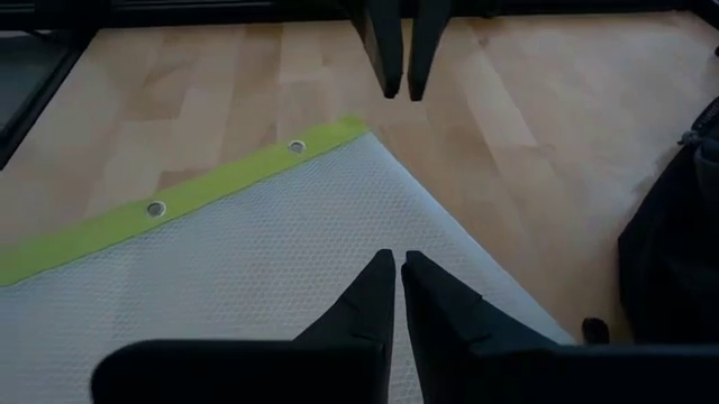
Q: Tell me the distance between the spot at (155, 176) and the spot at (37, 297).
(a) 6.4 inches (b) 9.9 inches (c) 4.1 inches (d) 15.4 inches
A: c
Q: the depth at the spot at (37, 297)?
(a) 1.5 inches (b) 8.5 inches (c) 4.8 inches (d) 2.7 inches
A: b
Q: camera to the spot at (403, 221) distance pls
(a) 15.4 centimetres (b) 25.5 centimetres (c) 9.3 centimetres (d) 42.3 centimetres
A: b
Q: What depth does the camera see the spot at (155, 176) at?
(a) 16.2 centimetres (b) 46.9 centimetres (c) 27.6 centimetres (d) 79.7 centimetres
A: c
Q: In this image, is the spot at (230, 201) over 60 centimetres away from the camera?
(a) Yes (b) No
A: b
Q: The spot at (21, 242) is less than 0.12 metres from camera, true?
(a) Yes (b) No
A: b
